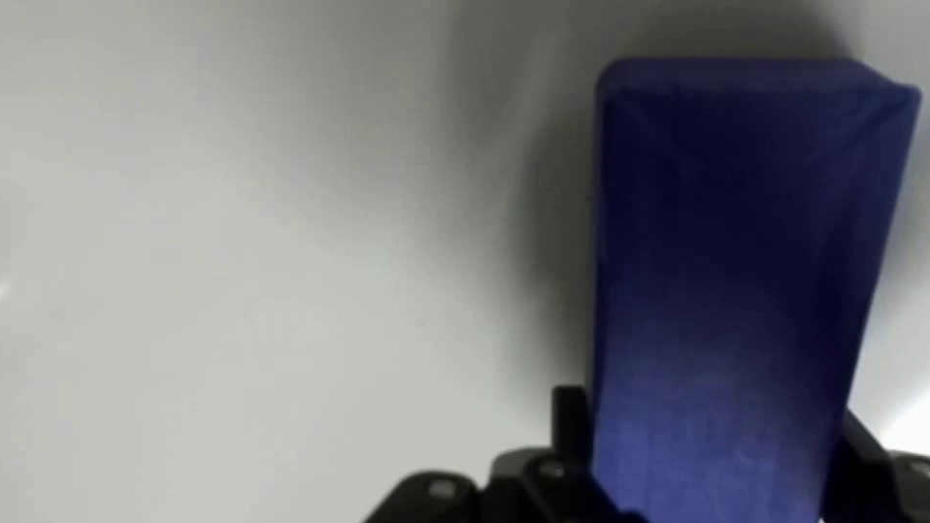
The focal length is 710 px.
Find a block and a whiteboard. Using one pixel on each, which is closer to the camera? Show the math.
Block: at (738, 292), depth: about 12.9 cm
Whiteboard: at (225, 339), depth: about 18.2 cm
Comparison: 12.9 < 18.2
Answer: block
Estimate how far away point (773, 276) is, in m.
0.127
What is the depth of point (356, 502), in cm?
20.6
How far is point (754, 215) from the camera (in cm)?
12.3
